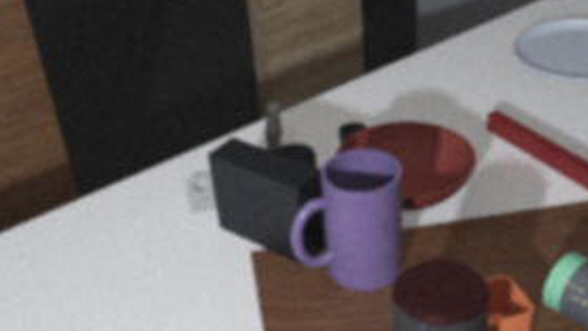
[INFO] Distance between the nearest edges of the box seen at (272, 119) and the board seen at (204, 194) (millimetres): 61 mm
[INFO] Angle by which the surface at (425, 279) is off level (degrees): 0°
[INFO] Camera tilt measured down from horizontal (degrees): 34°
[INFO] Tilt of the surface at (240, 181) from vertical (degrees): 1°
